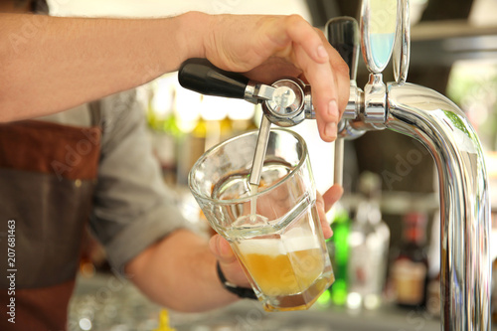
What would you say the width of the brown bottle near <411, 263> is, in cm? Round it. approx. 7 centimeters
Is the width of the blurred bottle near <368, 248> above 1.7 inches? yes
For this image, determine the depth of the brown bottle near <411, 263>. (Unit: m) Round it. approx. 1.65 meters
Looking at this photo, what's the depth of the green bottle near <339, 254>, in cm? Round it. approx. 175 centimeters
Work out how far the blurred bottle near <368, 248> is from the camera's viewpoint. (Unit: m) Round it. approx. 1.67 meters
